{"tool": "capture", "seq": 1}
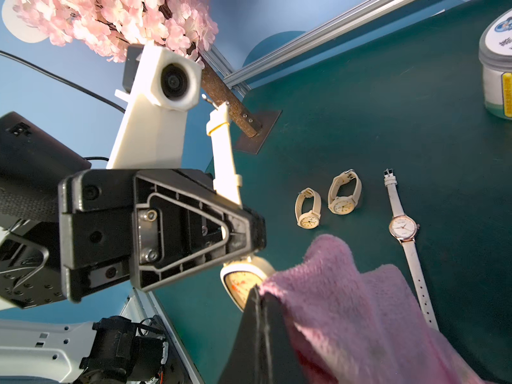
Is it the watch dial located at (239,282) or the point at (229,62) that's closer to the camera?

The watch dial located at (239,282)

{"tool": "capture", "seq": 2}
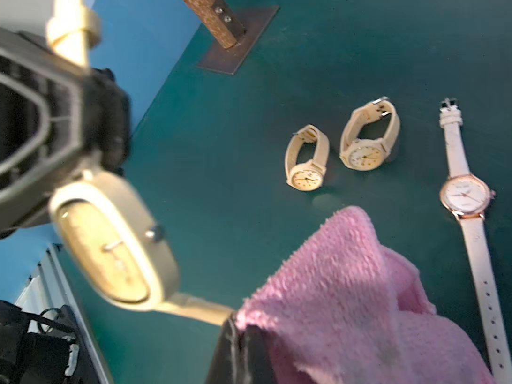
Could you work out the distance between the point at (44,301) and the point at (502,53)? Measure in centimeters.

73.2 cm

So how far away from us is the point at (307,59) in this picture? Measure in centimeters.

44.1 cm

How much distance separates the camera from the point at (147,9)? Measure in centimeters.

66.7 cm

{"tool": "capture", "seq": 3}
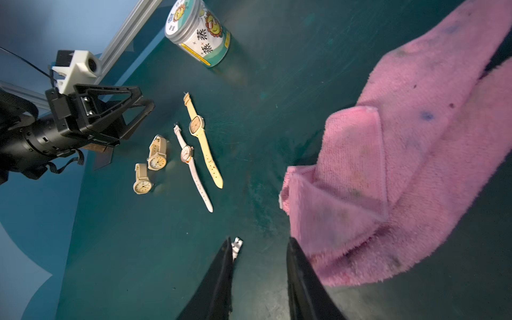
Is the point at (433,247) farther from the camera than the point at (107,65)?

No

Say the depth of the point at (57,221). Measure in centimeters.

61.4 cm

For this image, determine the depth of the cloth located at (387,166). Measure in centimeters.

14.9 cm

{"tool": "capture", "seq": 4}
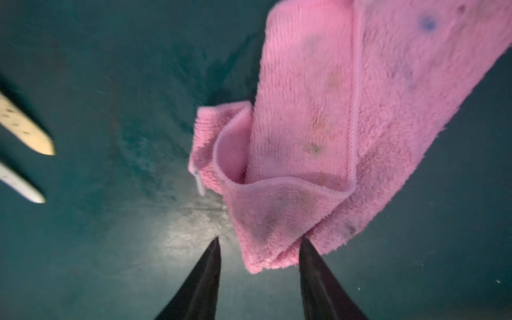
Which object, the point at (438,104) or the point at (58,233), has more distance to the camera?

The point at (58,233)

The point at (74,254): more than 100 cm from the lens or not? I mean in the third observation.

No

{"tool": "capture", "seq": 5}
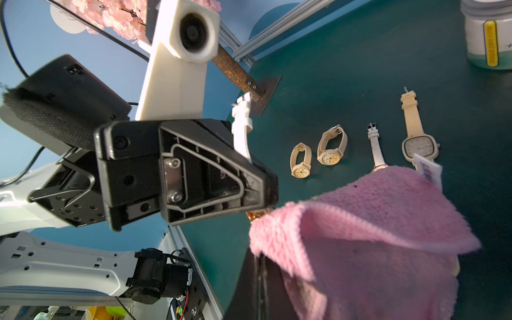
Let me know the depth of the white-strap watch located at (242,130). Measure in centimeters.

10.4 cm

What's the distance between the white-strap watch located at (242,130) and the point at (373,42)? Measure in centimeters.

43.0 cm

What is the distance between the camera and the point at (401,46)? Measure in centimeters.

33.1 cm

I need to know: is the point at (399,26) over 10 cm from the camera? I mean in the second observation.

Yes

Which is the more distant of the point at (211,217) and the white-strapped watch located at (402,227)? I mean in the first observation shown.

The white-strapped watch located at (402,227)

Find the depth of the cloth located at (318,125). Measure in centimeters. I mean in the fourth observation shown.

10.3 cm

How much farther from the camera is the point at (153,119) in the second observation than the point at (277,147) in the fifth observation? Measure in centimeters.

20.8 cm

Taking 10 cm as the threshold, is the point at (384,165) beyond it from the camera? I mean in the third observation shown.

Yes

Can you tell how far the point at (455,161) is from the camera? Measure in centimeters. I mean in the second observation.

26.3 cm

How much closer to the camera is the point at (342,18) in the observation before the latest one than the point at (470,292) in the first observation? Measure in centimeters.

11.7 cm

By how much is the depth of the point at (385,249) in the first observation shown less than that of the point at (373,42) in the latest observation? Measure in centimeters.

9.9 cm

